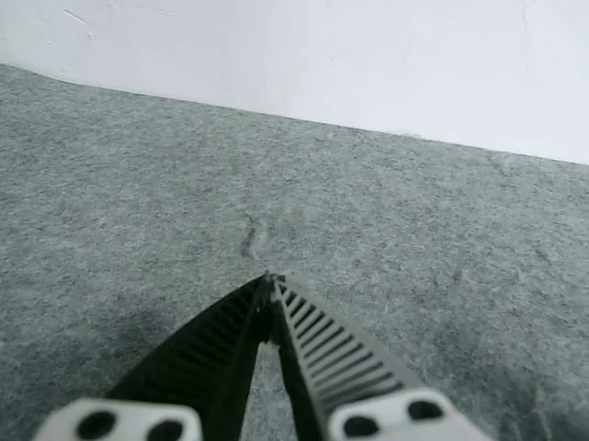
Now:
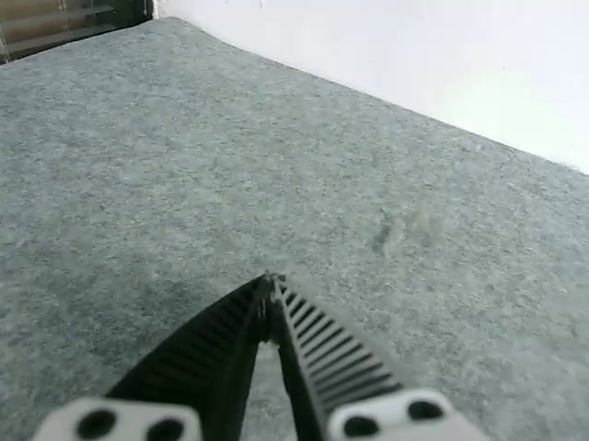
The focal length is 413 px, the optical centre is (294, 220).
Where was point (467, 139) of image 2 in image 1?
[320, 130]
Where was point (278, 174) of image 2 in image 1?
[134, 203]
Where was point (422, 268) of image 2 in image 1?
[292, 260]
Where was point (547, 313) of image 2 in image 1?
[409, 271]
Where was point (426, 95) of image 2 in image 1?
[274, 96]
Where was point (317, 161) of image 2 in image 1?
[176, 181]
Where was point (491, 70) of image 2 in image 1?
[324, 63]
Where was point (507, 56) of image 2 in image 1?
[333, 47]
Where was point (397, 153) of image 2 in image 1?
[255, 157]
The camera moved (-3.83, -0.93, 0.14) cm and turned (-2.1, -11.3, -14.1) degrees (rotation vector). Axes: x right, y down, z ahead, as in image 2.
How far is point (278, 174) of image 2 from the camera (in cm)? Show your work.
Match in image 1: (134, 203)
Lens distortion: small
Without the rotation = (134, 203) rotated by (2.1, 11.3, 14.1) degrees = (231, 162)
Disparity in x = 231 - 278 = -47 px
Pixels from centre = 231 - 294 = -63 px
Depth = (focal length × move right - pixels from centre × move ahead) / disparity = (413 × (-3.83) - (-63) × 0.14) / (-47) = (-1581.79 - (-8.82)) / (-47) = -1572.97 / (-47) = 33.5 cm
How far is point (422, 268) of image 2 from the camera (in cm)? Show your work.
Match in image 1: (292, 260)
Lens distortion: small
Without the rotation = (292, 260) rotated by (2.1, 11.3, 14.1) degrees = (365, 254)
Disparity in x = 365 - 422 = -57 px
Pixels from centre = 365 - 294 = 71 px
Depth = (focal length × move right - pixels from centre × move ahead) / disparity = (413 × (-3.83) - 71 × 0.14) / (-57) = (-1581.79 - 9.94) / (-57) = -1591.73 / (-57) = 27.9 cm
